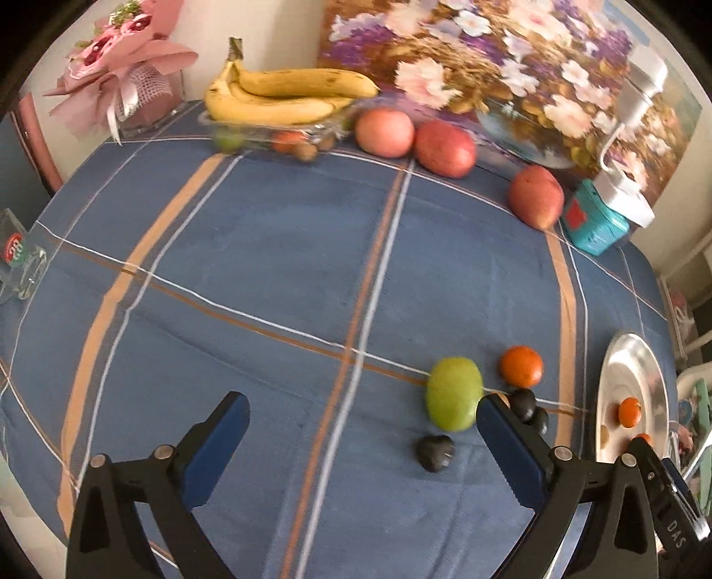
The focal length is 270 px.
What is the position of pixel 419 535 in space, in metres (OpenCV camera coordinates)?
(0.042, 0.156, 0.142)

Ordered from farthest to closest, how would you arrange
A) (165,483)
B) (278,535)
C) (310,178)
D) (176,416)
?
(310,178)
(176,416)
(278,535)
(165,483)

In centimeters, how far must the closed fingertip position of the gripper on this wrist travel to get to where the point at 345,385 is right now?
5.5

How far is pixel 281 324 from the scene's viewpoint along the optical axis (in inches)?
7.66

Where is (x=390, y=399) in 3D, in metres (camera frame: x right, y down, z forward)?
(0.021, 0.060, 0.183)

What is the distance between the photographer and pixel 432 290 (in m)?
0.22

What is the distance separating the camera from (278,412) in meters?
0.17

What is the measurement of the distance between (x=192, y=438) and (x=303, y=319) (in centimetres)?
13.6

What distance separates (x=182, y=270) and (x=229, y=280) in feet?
0.16

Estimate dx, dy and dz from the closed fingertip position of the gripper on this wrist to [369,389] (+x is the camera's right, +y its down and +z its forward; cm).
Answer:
(0.6, 1.8, 5.3)

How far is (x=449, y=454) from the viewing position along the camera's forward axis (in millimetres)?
156

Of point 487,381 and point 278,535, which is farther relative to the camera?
point 487,381

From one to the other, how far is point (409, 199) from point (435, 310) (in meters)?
0.13

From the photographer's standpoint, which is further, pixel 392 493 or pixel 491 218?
pixel 491 218

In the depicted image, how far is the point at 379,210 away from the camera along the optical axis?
9.95 inches

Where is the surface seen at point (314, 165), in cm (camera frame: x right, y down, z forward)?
(-5.1, -16.5, 27.3)

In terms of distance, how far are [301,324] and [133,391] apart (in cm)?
15.0

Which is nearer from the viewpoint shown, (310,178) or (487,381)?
(487,381)

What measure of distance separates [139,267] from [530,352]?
1.152ft

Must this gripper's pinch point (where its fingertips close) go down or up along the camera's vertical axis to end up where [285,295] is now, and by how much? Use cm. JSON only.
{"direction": "up", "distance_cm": 4.8}

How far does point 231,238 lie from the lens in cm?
22.0

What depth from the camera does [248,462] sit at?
0.15 metres

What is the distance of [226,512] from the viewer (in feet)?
0.43

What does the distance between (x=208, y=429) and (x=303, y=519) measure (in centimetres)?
11.8

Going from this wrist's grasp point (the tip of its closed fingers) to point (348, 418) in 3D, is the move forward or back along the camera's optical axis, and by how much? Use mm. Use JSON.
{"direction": "forward", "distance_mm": 43}

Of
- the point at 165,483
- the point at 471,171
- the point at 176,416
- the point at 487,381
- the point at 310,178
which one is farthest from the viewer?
the point at 471,171

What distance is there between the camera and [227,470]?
0.15 meters
